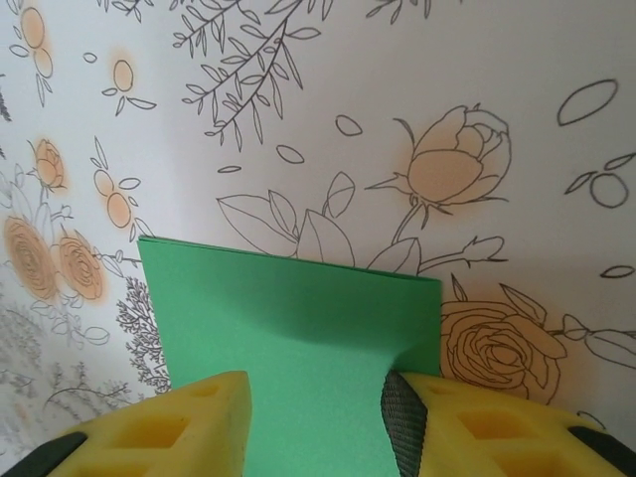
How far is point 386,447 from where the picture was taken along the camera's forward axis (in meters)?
0.098

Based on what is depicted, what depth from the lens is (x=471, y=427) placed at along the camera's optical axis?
0.232 ft

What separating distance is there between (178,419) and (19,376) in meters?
0.224

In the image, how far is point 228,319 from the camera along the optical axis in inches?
4.45

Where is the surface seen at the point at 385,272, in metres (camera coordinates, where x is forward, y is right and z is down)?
(0.083, 0.014, 0.007)

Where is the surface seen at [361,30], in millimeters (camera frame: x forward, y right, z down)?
(71, 7, -38)

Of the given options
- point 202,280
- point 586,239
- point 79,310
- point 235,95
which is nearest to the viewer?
point 586,239

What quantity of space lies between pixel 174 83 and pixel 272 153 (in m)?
0.034

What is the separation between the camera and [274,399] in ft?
0.371

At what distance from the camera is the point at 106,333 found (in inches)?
6.11

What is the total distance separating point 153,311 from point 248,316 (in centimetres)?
4.6

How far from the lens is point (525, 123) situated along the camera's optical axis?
0.204 ft

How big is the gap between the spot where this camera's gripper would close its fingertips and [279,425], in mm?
33

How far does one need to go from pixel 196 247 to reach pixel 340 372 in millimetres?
53

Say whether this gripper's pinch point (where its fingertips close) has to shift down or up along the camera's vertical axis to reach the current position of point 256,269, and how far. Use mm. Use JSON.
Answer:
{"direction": "up", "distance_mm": 27}

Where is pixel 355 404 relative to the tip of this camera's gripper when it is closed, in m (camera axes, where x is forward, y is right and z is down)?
(0.005, 0.008, 0.007)

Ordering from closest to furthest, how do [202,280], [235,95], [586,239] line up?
[586,239]
[235,95]
[202,280]

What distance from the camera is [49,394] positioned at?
211mm

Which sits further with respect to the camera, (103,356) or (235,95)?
(103,356)

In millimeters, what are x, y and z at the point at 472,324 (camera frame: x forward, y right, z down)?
(77, 30, 17)

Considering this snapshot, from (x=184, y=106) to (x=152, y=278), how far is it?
0.192 ft

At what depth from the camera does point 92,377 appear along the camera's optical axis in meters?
0.175

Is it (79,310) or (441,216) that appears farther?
(79,310)

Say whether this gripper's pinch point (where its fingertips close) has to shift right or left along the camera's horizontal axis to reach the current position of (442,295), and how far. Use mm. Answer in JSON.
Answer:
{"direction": "right", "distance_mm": 23}

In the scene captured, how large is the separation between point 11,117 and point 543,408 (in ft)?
0.613

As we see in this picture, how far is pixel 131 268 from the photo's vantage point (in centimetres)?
13.2
